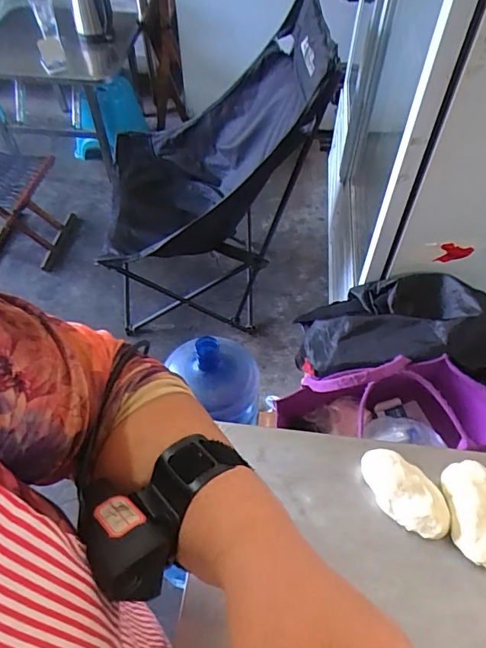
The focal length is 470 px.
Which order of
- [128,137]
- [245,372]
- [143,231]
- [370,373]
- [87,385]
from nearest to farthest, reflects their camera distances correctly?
[87,385]
[370,373]
[245,372]
[143,231]
[128,137]

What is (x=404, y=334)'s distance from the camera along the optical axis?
0.855 metres

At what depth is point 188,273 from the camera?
5.842 feet

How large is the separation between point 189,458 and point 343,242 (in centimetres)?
152.2

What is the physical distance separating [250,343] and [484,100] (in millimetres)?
1003

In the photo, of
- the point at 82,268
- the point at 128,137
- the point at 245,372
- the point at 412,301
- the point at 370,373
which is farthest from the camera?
the point at 82,268

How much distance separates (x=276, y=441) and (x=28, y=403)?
1.100 ft

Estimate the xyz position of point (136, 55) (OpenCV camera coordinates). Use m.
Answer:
(-0.440, -1.110, 1.961)

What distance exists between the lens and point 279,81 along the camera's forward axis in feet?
4.218

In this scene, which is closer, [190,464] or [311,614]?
[311,614]

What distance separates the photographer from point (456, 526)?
18.07 inches

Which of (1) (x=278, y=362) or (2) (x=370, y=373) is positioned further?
(1) (x=278, y=362)

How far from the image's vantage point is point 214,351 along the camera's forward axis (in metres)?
1.072

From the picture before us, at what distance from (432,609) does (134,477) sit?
13.22 inches

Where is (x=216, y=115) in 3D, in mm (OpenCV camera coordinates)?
(-80, -643, 1453)

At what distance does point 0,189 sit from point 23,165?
114 mm

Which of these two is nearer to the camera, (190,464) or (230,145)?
(190,464)

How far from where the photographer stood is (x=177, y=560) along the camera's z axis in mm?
260

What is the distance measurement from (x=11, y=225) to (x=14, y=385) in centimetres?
163.9

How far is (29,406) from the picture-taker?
9.65 inches

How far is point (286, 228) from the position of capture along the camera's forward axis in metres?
1.924

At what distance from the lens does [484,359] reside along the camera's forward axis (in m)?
0.829

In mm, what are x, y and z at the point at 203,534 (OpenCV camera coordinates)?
(-20, 108, 236)
